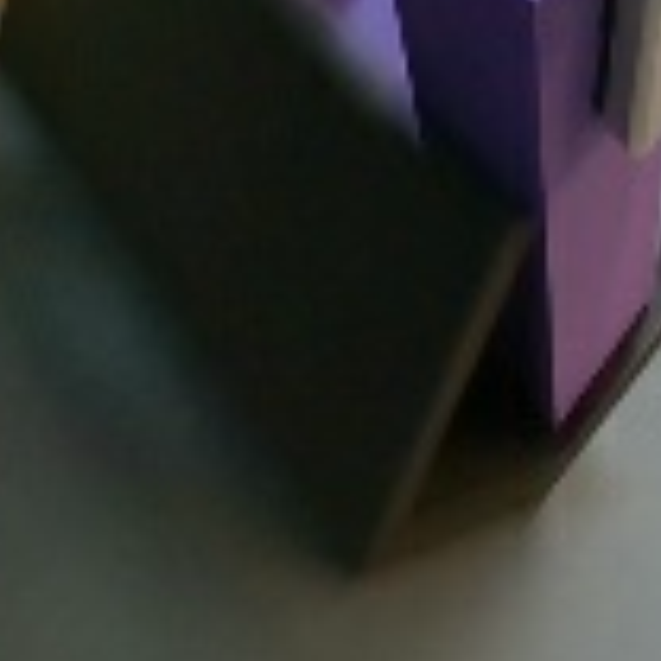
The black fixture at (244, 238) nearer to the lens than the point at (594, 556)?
yes
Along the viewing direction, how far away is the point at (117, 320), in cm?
17.2
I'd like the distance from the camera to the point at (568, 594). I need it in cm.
17.8
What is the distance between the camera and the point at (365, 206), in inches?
5.9
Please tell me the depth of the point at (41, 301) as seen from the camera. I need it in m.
0.165
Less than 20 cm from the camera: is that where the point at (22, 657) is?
yes
